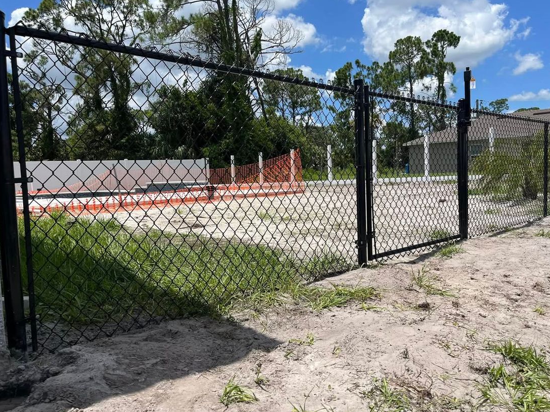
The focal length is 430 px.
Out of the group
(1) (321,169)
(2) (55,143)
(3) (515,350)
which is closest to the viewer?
(3) (515,350)

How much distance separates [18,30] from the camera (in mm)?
2090

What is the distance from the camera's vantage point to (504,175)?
23.8 ft

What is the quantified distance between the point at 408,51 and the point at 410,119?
3291cm

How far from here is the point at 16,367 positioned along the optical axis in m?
2.09

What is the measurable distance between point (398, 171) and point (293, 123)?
182cm

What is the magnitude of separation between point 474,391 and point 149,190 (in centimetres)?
1697

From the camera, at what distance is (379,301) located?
3.01m

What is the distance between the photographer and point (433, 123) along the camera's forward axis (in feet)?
18.3

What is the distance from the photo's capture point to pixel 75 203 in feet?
45.1

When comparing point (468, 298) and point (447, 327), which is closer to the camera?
point (447, 327)

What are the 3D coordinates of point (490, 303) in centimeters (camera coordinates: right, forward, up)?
(149, 296, -68)

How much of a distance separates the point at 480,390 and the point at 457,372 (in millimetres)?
157

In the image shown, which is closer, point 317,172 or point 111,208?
point 317,172

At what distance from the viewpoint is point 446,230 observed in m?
5.65

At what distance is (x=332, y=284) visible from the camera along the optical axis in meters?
3.32

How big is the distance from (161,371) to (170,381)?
0.11m

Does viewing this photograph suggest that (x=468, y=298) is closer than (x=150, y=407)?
No

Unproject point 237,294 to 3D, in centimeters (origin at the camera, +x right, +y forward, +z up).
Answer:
(-27, 317, -65)

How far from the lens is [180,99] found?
11.0 feet

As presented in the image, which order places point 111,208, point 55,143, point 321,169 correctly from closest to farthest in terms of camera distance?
point 55,143 < point 321,169 < point 111,208

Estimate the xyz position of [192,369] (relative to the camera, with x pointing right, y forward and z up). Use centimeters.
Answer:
(-40, 214, -80)

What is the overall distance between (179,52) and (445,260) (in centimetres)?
306
